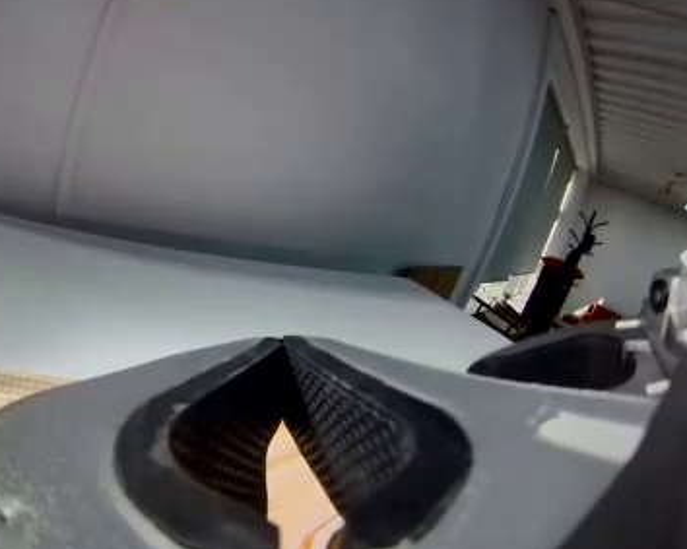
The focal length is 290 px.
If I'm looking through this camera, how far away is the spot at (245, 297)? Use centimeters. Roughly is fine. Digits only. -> 46
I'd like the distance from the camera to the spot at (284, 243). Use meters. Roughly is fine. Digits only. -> 0.73
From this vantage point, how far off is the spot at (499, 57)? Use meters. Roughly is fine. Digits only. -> 1.01
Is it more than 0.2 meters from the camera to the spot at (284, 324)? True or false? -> true
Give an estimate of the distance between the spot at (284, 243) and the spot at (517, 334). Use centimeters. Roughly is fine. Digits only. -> 180
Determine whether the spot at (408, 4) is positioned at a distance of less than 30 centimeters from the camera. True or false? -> false
